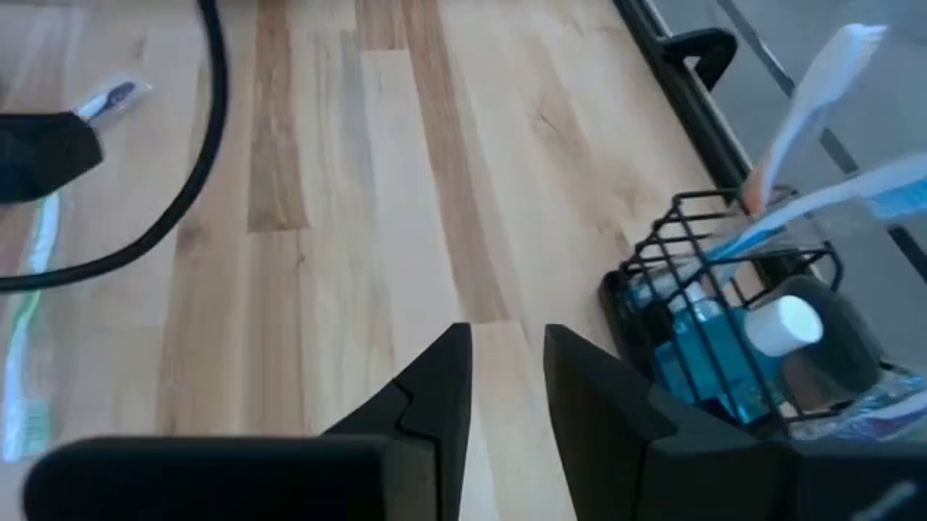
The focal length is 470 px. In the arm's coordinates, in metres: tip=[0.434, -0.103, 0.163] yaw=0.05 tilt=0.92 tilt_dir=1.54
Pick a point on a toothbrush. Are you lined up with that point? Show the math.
Toothbrush: at (842, 60)
Where the gripper would land if it went straight down: (448, 464)
Error right in the image ≈ 0.133 m
Error up in the image ≈ 0.118 m
Image right, in the arm's axes = (cos(yaw), sin(yaw)) = (cos(0.05), sin(0.05)) = (0.999, 0.050)
Image up, in the arm's axes = (-sin(yaw), cos(yaw)) = (-0.050, 0.999)
Move = error right * image right + error up * image up = 0.133 * (0.999, 0.050) + 0.118 * (-0.050, 0.999) = (0.127, 0.125) m
Goal = tip + move = (0.434, -0.103) + (0.127, 0.125) = (0.561, 0.022) m
Length of the move = sqrt(0.127^2 + 0.125^2) = 0.178 m
Lined up (within 0.02 m)? 0.178 >= 0.02, so no
